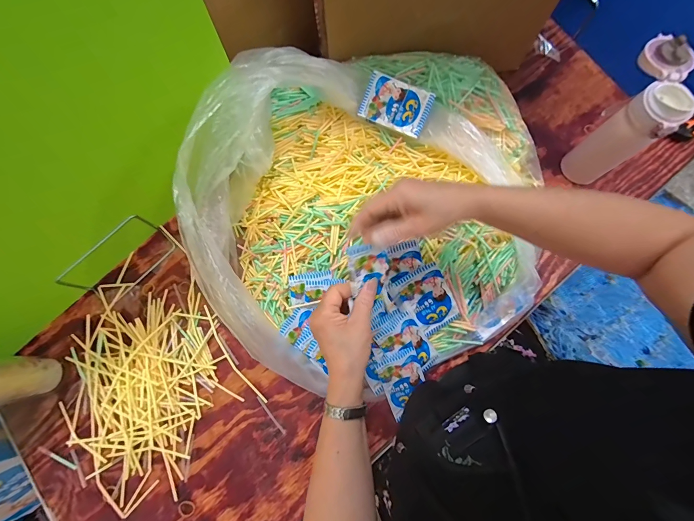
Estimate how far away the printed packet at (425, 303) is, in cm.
46.7
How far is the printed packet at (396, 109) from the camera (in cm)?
50.9
